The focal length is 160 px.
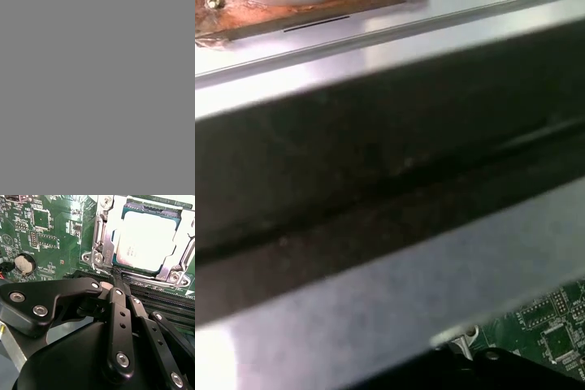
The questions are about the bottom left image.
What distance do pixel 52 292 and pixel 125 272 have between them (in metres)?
0.080

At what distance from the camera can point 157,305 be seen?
163 mm

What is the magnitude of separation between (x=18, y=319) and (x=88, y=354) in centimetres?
3.3

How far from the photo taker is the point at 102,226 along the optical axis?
12.9 centimetres

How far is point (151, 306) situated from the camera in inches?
6.51

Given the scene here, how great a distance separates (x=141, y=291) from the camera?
0.522 ft

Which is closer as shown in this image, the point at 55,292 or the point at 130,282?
the point at 55,292

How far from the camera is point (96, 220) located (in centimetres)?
12.9

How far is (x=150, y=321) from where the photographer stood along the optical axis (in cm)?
9.9

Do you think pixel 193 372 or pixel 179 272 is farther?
pixel 179 272

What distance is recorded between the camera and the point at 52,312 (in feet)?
0.246

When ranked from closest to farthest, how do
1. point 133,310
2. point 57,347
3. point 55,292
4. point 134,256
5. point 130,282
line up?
point 57,347, point 55,292, point 133,310, point 134,256, point 130,282

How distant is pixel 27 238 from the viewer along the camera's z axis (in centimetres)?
16.0

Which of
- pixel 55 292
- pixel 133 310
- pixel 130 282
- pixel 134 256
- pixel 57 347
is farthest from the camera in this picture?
pixel 130 282

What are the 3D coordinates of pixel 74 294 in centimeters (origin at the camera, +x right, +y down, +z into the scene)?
(-1.3, 0.1, 9.5)

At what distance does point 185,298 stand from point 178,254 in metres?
0.050

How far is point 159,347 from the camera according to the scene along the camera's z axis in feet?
0.254

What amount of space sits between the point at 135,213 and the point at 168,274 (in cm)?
5.7

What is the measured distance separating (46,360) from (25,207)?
13.8 cm

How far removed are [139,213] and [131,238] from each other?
0.063 ft

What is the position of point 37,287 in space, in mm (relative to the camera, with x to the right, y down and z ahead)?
(-31, -3, 85)

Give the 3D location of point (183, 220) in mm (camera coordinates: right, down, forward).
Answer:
(61, -51, 111)

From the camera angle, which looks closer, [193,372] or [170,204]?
[193,372]
